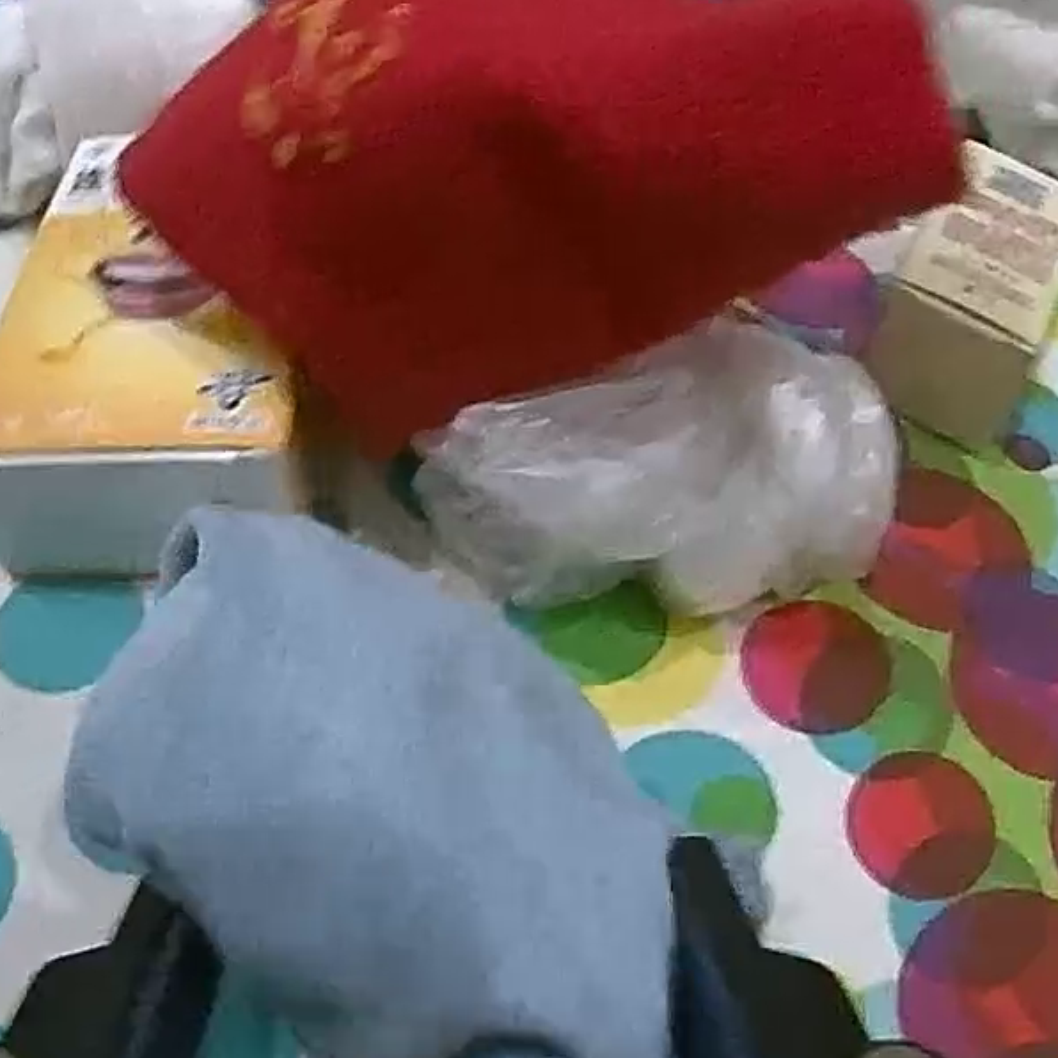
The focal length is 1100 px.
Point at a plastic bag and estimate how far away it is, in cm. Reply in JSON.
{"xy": [728, 464], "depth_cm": 14.1}
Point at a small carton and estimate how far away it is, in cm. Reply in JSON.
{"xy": [118, 409], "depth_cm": 15.0}
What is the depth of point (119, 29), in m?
0.201
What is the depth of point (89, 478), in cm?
14.9
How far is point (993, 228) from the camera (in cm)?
17.8
